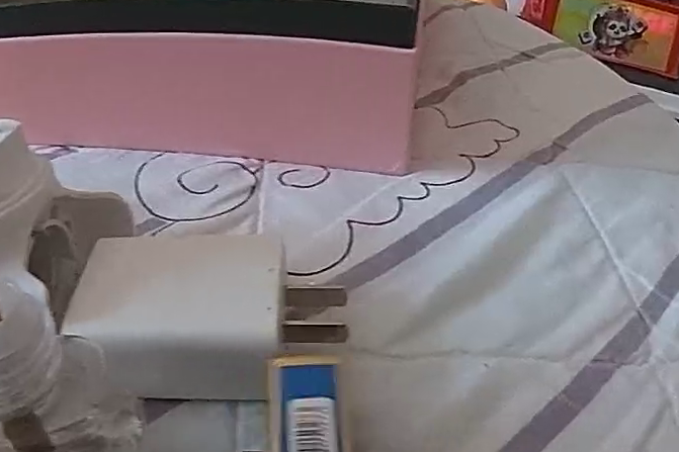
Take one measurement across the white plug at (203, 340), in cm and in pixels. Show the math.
Physical size ≈ 4.0 cm
Edge pixels: (203, 398), (205, 235)
Apparent size = √((205 - 203)² + (398 - 235)²) = 163 px
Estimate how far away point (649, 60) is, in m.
1.060
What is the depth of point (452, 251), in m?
0.180
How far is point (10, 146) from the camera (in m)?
0.133
